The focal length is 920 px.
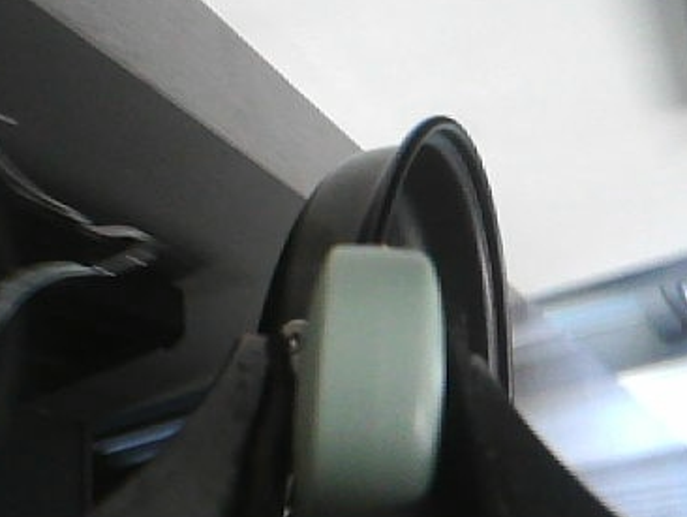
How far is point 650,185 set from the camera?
0.926 m

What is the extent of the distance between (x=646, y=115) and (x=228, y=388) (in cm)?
74.7

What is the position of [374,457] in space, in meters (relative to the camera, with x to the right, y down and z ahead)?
(0.003, 0.021, 0.101)

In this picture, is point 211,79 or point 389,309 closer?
point 389,309

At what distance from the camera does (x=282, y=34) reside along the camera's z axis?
0.614 meters

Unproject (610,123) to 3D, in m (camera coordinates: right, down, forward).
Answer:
(0.233, -0.118, 0.793)

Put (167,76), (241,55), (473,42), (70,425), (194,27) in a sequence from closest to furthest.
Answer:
(70,425), (167,76), (194,27), (241,55), (473,42)

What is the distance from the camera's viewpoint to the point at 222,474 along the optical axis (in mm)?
87

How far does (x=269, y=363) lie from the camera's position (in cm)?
11.8

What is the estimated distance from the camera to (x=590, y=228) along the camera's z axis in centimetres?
101.8

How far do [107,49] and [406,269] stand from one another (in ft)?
1.242

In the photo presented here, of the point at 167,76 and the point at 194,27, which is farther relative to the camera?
the point at 194,27

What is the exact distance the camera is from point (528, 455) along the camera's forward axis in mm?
94

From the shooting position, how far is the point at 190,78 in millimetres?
527

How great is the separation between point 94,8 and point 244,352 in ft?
1.235

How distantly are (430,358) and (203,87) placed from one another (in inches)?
17.94

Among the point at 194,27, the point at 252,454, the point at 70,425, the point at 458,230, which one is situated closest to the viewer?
the point at 252,454

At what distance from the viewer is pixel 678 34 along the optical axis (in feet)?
2.221

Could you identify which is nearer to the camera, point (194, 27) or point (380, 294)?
point (380, 294)

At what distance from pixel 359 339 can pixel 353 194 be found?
3.71 inches

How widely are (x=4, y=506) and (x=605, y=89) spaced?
1.885 feet

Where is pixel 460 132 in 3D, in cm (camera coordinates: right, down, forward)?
(3.2, -3.4, 24.9)

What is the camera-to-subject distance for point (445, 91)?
70.9 centimetres
